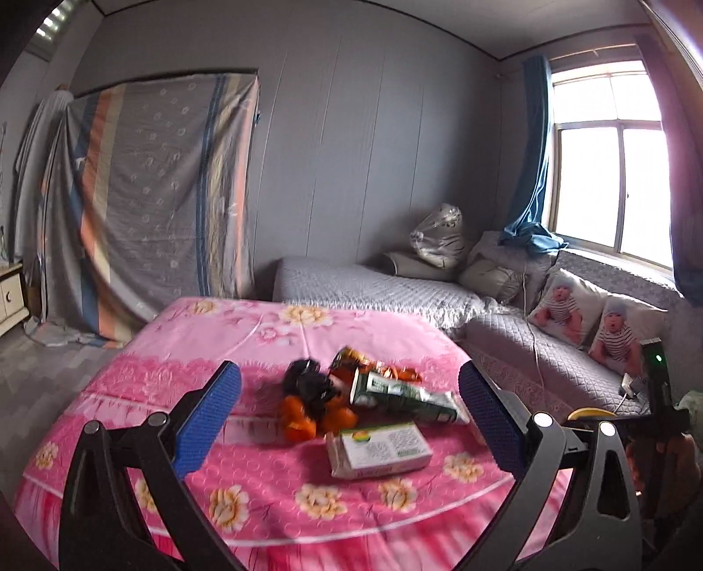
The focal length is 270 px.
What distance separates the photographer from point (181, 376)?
13.67 inches

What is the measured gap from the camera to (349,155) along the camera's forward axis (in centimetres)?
189.5

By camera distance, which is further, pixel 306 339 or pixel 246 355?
pixel 306 339

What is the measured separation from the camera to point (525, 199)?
167.6 cm

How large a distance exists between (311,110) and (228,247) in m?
1.216

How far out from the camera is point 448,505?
0.199 metres

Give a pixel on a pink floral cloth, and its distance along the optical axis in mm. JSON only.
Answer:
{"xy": [273, 466], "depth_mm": 238}

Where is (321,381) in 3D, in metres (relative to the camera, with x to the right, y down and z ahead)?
(-0.040, 0.124, 0.335)

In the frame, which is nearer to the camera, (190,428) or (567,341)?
(190,428)

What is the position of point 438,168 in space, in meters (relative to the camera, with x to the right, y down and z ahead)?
(0.753, -1.019, 2.112)

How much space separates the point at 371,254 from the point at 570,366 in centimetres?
166.4

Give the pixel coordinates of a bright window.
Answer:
(611, 185)

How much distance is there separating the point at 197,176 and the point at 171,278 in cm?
58.3

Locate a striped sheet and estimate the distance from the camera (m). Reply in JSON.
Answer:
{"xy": [145, 207], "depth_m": 1.133}

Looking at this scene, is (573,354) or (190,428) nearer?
(190,428)

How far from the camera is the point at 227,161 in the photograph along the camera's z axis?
4.004 ft

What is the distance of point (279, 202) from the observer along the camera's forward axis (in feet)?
6.081

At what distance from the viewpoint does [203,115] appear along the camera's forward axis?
43.01 inches

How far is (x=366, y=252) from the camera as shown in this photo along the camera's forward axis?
84.80 inches

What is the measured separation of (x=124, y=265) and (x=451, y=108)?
111.25 inches
